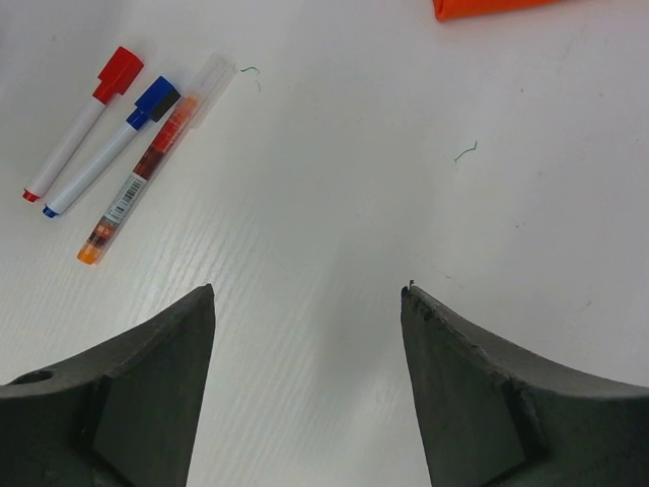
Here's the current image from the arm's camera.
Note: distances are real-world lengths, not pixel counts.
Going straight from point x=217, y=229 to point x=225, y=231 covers 0.2in.
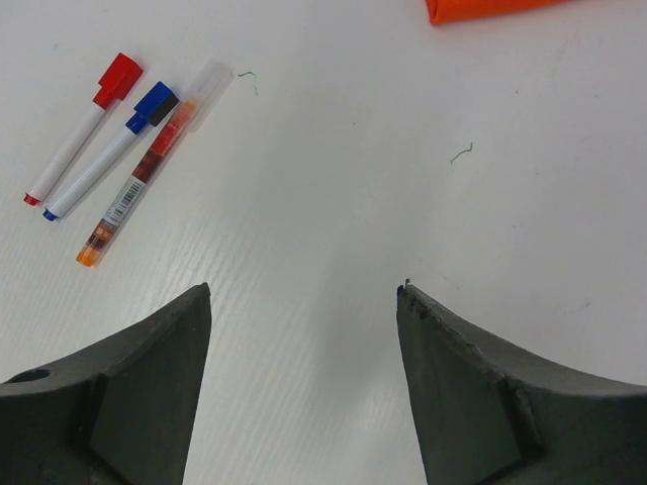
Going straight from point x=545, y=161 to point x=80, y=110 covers 10.8in.
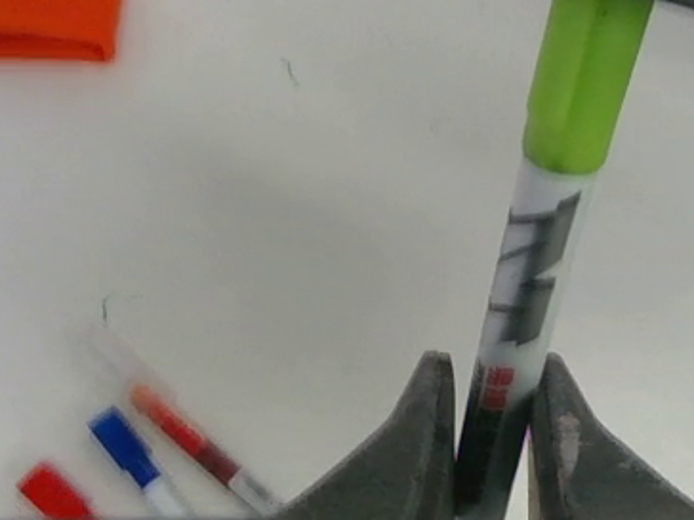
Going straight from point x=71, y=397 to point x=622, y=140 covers 10.8in.
